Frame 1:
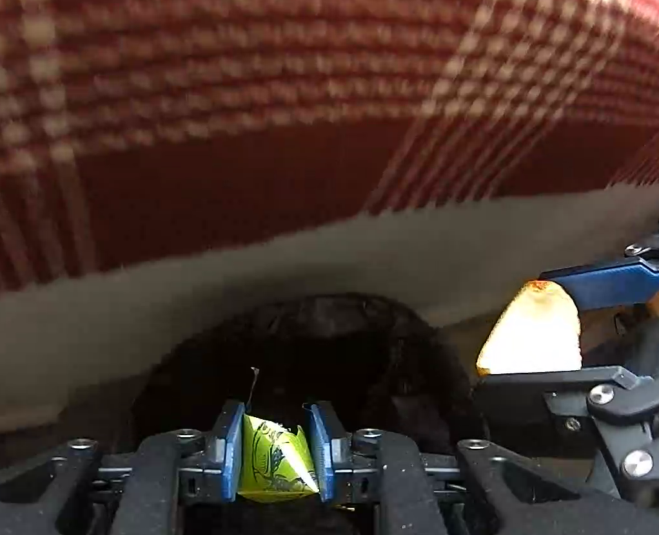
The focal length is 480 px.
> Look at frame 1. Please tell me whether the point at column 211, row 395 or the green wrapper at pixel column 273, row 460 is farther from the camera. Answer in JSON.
{"estimate": "point at column 211, row 395"}
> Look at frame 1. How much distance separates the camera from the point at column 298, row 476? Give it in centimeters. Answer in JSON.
{"estimate_cm": 12.6}
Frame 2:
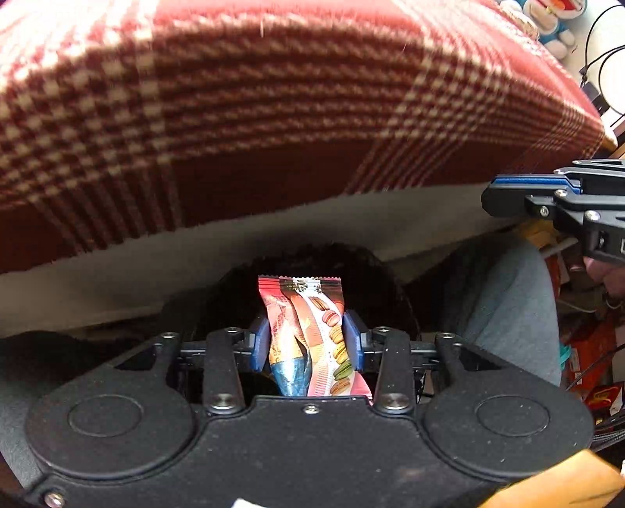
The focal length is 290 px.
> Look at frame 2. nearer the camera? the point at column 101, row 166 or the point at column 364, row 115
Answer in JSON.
{"estimate": "point at column 101, row 166"}
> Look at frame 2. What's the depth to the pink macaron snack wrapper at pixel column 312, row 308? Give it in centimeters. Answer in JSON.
{"estimate_cm": 14.6}
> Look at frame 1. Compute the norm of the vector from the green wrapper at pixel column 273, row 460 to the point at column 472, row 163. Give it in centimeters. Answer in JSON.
{"estimate_cm": 16.7}
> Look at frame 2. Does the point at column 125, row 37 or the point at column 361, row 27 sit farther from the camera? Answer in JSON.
{"estimate": "point at column 361, row 27"}
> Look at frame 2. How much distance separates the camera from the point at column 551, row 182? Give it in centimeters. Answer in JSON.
{"estimate_cm": 12.8}
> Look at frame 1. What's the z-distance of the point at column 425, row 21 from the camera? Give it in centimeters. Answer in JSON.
{"estimate_cm": 13.3}
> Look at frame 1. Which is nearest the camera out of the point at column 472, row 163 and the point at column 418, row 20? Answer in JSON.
{"estimate": "point at column 418, row 20"}
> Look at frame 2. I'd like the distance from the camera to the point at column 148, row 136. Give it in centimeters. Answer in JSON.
{"estimate_cm": 10.7}
